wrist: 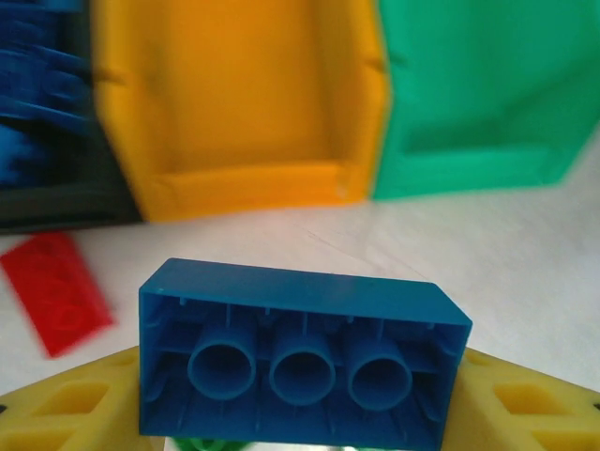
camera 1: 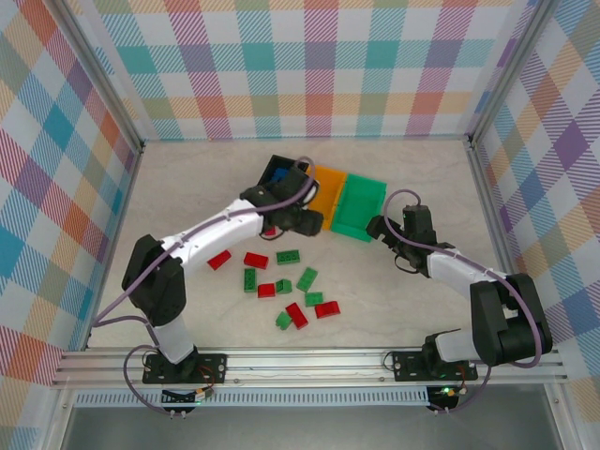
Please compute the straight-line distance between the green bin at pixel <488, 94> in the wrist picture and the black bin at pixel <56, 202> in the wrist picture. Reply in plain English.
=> Close to 27.5 cm.
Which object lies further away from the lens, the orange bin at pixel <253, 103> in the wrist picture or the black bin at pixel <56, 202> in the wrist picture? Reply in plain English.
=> The orange bin is further.
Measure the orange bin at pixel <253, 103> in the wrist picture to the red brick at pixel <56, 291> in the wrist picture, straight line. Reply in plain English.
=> Best guess: 15.8 cm.
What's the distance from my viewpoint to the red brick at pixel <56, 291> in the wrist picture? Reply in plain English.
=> Close to 19.6 cm.
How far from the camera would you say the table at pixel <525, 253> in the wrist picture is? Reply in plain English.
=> Maybe 24.8 cm.
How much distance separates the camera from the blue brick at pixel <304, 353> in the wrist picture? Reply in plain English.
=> Roughly 8.0 cm from the viewpoint.
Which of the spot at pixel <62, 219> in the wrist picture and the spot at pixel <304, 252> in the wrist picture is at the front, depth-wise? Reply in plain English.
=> The spot at pixel <62, 219> in the wrist picture is the nearer one.
